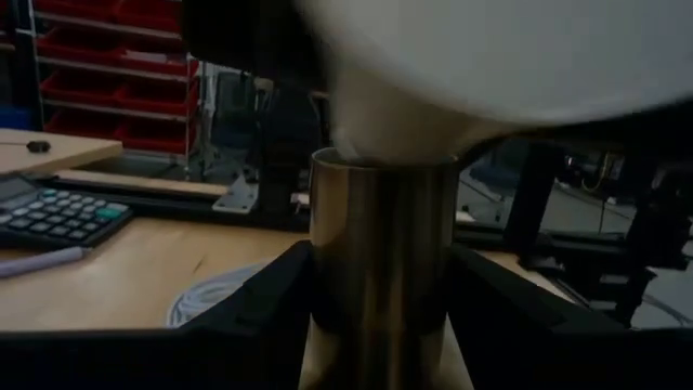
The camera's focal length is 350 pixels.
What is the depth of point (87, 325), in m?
0.26
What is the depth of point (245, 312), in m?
0.06
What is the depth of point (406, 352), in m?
0.09
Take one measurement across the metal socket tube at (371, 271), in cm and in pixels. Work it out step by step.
Physical size ≈ 3.1 cm
Opposite edges: (316, 267), (440, 276)
Apparent size = √((440 − 316)² + (276 − 267)²) = 124 px
